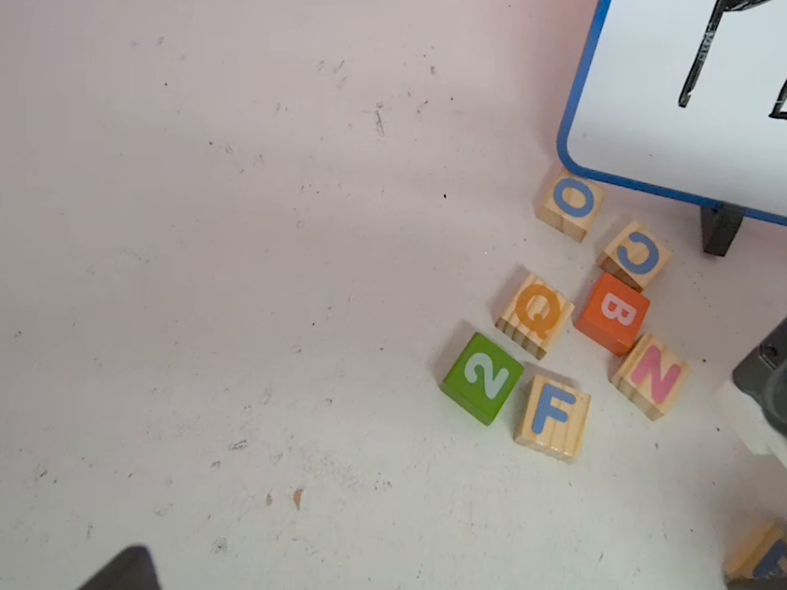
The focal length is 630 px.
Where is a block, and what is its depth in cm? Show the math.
Location: (479, 383)
Edge pixels: (462, 407), (503, 350)
Apparent size = √((503 − 462)² + (407 − 350)²) = 70 px
Actual size ≈ 3.3 cm
Distance from the camera = focal length × actual size ÷ apparent size = 630 × 3.3 ÷ 70 = 29.7 cm
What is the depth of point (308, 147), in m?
0.363
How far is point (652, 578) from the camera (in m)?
0.290
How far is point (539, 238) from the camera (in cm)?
36.1
